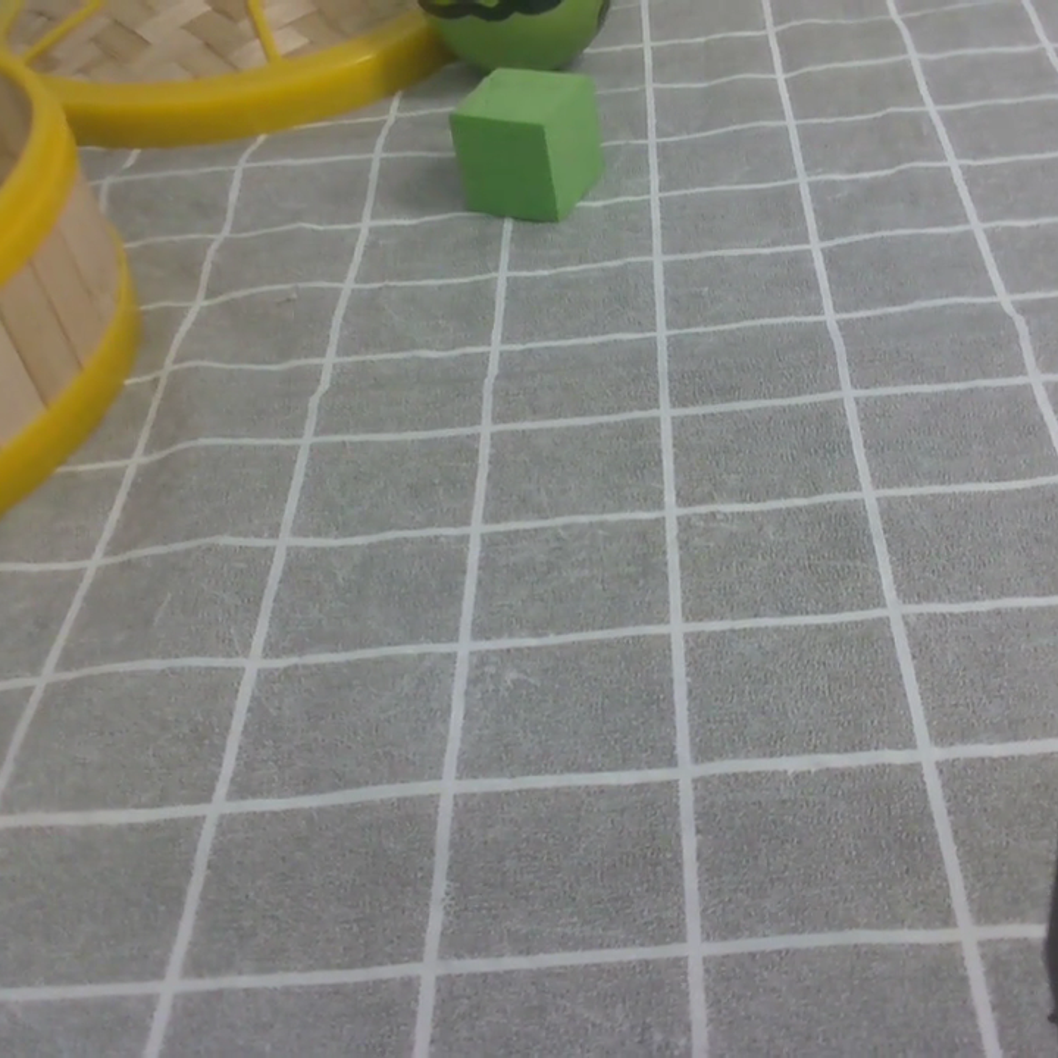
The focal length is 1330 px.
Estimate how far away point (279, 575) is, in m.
0.332
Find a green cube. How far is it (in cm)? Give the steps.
Location: (526, 127)
Endpoints: (519, 70), (534, 219)
Span in the image = √((534 - 519)² + (219 - 70)²) = 150 px
Actual span ≈ 5.0 cm
Depth = focal length · actual span / span in the image = 1330 · 5.0 / 150 = 44.3 cm
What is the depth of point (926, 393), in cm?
35.7
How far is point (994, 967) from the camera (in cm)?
23.7
